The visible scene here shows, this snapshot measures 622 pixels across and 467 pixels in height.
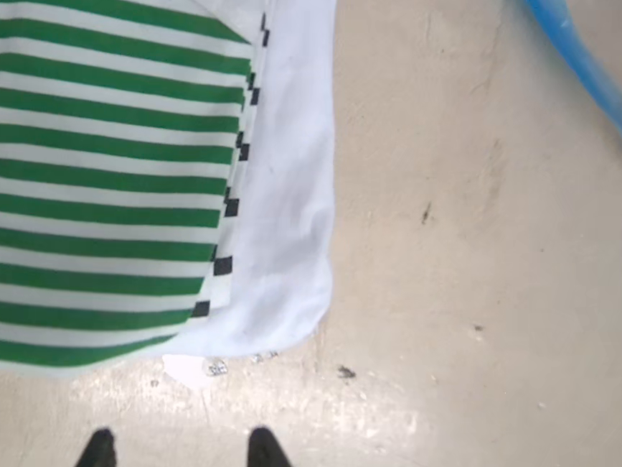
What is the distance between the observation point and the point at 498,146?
21.0 centimetres

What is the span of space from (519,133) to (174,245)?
144 mm

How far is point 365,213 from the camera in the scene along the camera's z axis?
0.198 metres

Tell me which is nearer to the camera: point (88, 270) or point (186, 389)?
point (88, 270)

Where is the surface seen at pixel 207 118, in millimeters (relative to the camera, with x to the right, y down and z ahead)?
(-32, -33, 144)

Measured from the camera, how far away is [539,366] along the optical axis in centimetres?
23.3

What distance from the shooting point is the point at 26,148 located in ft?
0.416

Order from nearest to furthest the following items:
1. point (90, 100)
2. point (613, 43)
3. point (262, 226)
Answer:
point (90, 100) < point (262, 226) < point (613, 43)

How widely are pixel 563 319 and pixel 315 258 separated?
0.116 meters

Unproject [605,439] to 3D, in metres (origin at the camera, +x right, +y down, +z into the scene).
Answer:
(0.115, 0.077, 0.248)

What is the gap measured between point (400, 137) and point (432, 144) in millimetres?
13

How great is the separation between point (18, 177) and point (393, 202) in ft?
0.451

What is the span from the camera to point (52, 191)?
131mm

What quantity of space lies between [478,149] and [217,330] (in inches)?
4.75

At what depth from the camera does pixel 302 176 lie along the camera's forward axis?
173 mm

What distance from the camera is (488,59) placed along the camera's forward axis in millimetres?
203

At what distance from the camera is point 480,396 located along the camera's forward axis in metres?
0.227

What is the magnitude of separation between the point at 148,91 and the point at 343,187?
86 millimetres

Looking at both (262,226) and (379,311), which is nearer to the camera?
(262,226)

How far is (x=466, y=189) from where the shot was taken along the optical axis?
0.686 feet

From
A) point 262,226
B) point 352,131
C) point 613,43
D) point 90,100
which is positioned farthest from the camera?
point 613,43

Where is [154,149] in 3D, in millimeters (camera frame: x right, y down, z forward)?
(-48, -24, 140)

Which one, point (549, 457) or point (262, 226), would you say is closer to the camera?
point (262, 226)
